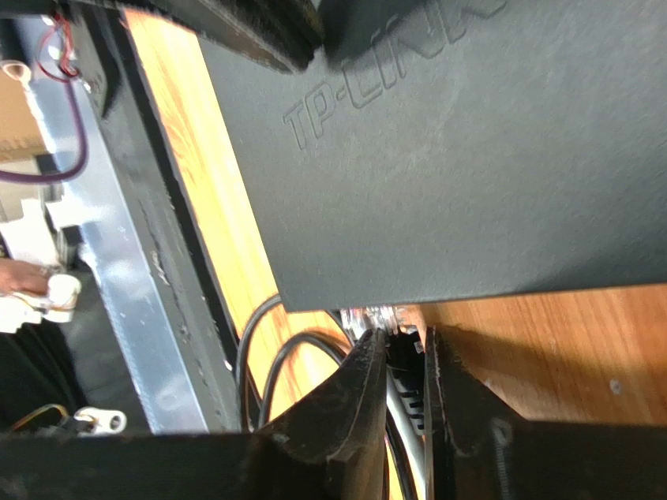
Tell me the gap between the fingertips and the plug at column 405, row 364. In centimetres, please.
around 0.7 centimeters
